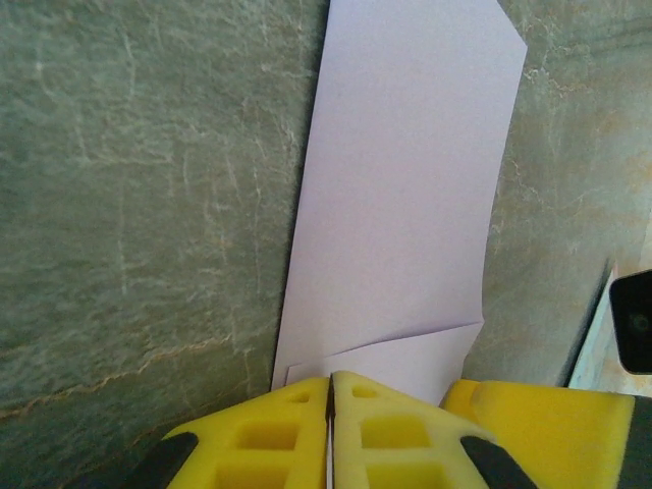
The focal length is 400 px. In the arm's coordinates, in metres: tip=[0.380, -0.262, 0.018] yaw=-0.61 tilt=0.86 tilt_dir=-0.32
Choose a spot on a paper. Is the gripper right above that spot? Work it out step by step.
Paper: pixel (420, 75)
Going straight down, the gripper lands at: (313, 387)
Offset right in the image ≈ 0.041 m
Offset up in the image ≈ 0.075 m
Image right, in the arm's axes = (cos(yaw), sin(yaw)) = (cos(-0.61), sin(-0.61)) = (0.820, -0.573)
Image up, in the arm's axes = (-sin(yaw), cos(yaw)) = (0.573, 0.820)
Move = offset right · image right + offset up · image up = 0.041 · (0.820, -0.573) + 0.075 · (0.573, 0.820) = (0.077, 0.038) m
New position = tip + move = (0.380, -0.262) + (0.077, 0.038) = (0.457, -0.224) m
Distance to move = √(0.077² + 0.038²) = 0.086 m
Lined up (within 0.02 m)? 0.086 ≥ 0.02, so no
